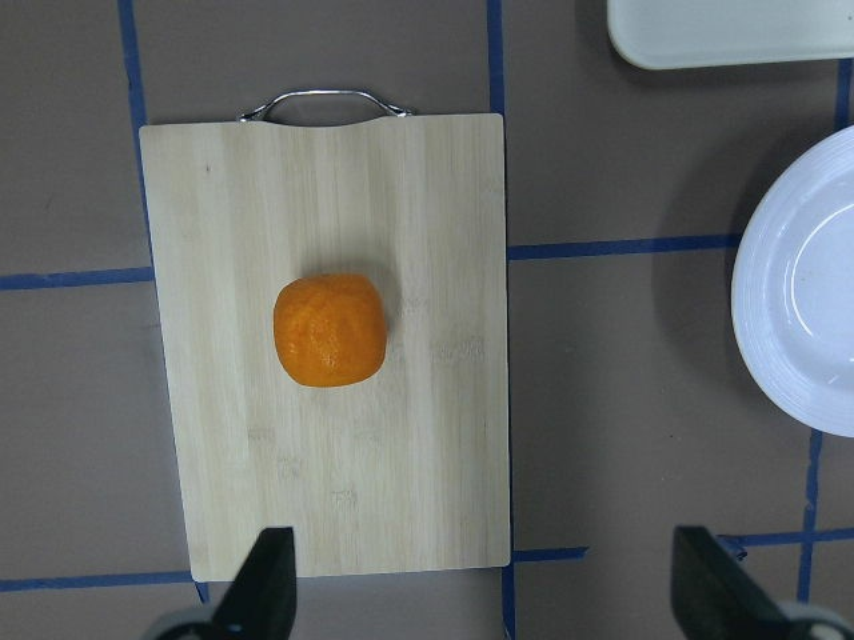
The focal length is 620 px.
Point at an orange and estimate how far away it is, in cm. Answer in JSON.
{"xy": [330, 330], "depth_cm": 36.4}
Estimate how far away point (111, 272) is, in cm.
43.5
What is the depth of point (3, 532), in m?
0.470
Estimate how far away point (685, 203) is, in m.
0.438
